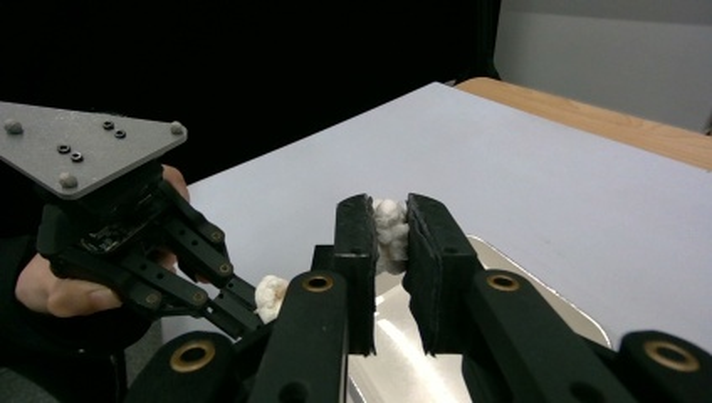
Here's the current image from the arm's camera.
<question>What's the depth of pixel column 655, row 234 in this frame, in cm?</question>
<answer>Along the camera's viewing axis, pixel column 655, row 234 is 29.2 centimeters out.</answer>
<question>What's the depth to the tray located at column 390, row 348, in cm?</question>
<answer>The z-distance from the camera to the tray located at column 390, row 348 is 26.4 centimeters.</answer>
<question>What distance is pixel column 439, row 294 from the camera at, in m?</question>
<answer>Seen from the camera, pixel column 439, row 294 lies at a depth of 0.073 meters.</answer>
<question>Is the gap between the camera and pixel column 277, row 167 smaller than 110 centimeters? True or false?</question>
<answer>true</answer>
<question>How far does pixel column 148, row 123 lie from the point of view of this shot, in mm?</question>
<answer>In this image, the depth of pixel column 148, row 123 is roughly 176 millimeters.</answer>
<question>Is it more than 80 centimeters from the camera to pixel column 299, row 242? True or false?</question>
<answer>false</answer>
